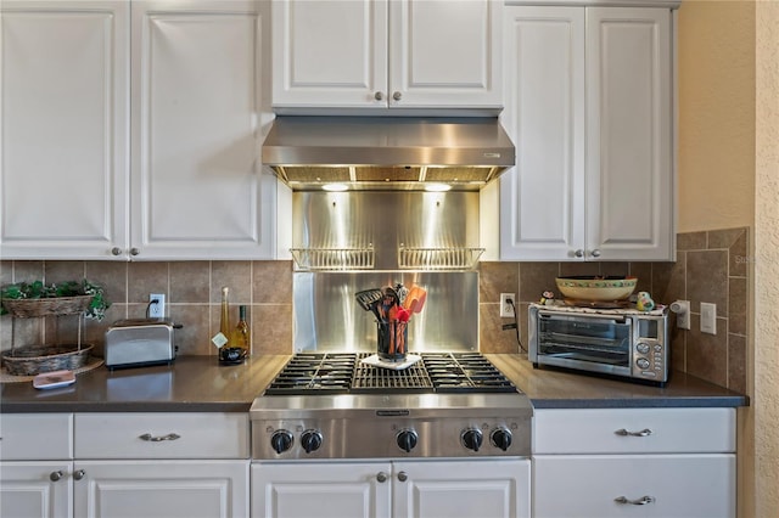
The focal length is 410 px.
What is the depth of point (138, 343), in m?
1.682
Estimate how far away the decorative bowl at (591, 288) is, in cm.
161.0
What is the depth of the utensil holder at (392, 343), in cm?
170.8
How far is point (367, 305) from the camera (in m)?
1.748
